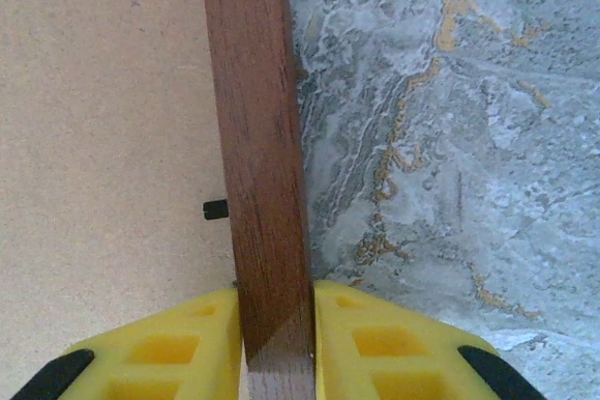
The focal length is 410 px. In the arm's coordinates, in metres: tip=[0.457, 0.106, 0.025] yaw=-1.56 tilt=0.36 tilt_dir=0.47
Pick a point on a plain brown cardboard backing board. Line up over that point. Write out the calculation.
Plain brown cardboard backing board: at (79, 164)
Where the gripper would land: (274, 304)
Offset right in the image ≈ -0.053 m
Offset up in the image ≈ 0.032 m
Image right, in the arm's axes = (cos(yaw), sin(yaw)) = (cos(-1.56), sin(-1.56)) = (0.011, -1.000)
Image up, in the arm's axes = (-sin(yaw), cos(yaw)) = (1.000, 0.011)
Move = offset right · image right + offset up · image up = -0.053 · (0.011, -1.000) + 0.032 · (1.000, 0.011) = (0.031, 0.053) m
Goal = tip + move = (0.457, 0.106) + (0.031, 0.053) = (0.488, 0.159) m
Length of the move = √(0.031² + 0.053²) = 0.061 m
Lined up before the move (within 0.02 m)? 0.061 ≥ 0.02, so no
